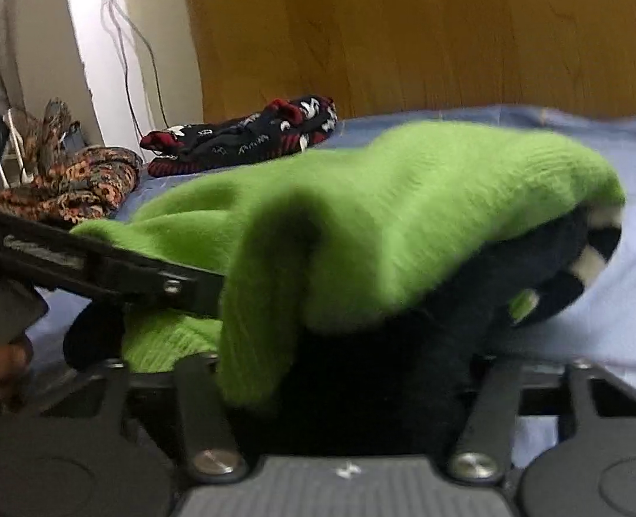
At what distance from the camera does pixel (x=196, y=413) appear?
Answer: 7.2 centimeters
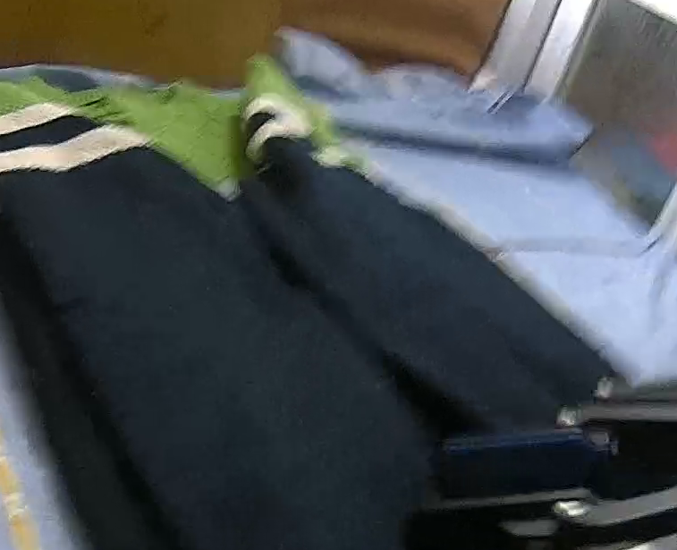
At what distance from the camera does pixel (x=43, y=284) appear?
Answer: 20.8 centimeters
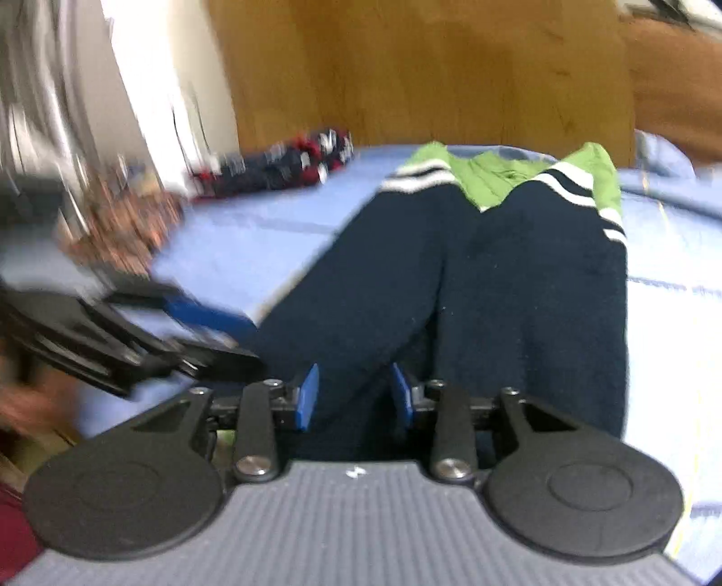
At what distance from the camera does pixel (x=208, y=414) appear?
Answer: 7.8 centimeters
